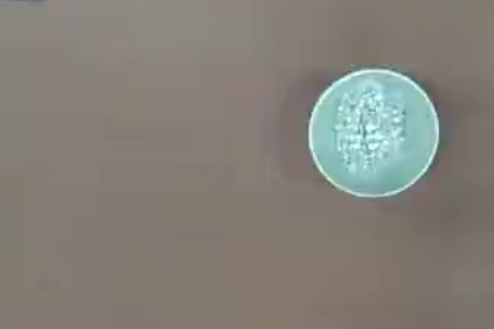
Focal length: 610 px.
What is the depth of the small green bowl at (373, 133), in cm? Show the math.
Real size: about 12.9 cm
Edges: (309, 133), (439, 133)
Size in pixels = 439 - 309 = 130 px
Depth = focal length * real size / size in pixels = 610 * 12.9 / 130 = 60.5 cm
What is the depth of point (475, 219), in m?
0.639
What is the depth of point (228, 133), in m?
0.625
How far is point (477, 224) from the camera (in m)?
0.640
